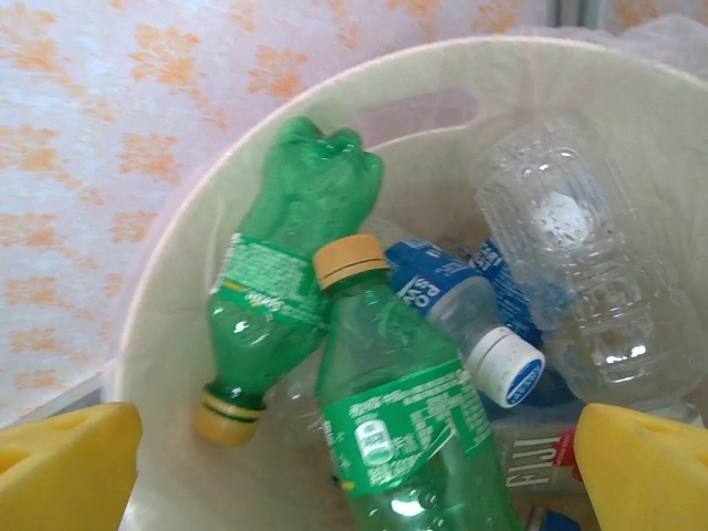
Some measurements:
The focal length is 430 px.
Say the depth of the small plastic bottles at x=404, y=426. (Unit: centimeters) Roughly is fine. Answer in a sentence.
The small plastic bottles at x=404, y=426 sits 14 centimeters from the camera.
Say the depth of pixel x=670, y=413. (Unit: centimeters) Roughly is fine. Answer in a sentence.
Pixel x=670, y=413 sits 18 centimeters from the camera.
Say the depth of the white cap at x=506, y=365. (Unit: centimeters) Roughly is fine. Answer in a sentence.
The white cap at x=506, y=365 sits 19 centimeters from the camera.
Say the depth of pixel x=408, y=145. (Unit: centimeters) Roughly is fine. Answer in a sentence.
Pixel x=408, y=145 sits 27 centimeters from the camera.
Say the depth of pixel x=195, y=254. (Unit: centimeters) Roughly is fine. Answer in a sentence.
Pixel x=195, y=254 sits 23 centimeters from the camera.
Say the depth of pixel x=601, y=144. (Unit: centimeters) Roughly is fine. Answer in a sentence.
Pixel x=601, y=144 sits 19 centimeters from the camera.
